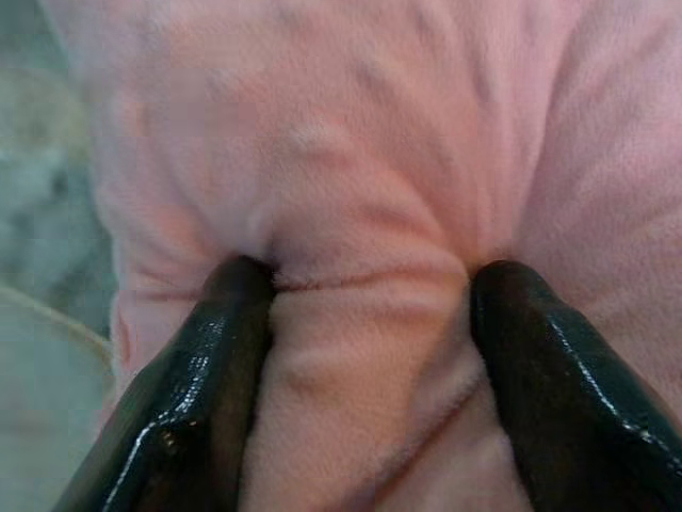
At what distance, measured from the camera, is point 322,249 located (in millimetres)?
77

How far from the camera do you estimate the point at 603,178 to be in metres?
0.089

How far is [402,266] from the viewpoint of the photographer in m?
0.078

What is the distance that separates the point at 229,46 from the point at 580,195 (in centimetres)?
7.6

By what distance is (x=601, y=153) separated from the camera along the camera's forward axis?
0.294 feet

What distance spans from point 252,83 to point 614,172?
0.242 ft

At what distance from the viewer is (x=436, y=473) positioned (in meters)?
0.074

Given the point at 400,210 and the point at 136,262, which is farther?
the point at 136,262

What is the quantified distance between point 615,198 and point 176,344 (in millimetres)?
88

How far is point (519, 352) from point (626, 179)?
0.144 ft

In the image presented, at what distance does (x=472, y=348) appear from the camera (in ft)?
0.282

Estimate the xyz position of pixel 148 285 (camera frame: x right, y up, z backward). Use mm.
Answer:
(-47, -7, -103)

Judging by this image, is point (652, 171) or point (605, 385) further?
point (652, 171)

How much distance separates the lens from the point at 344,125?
0.247 feet

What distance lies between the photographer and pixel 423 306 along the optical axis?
0.260 feet

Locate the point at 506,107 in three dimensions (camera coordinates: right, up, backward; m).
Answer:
(0.033, 0.031, -0.088)

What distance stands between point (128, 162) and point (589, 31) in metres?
0.103

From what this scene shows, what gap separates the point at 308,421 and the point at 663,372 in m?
0.066

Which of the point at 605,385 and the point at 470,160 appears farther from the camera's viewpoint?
the point at 470,160

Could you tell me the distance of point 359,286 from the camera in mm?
76

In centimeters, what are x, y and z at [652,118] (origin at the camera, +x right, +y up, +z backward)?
(6.3, 2.9, -8.9)
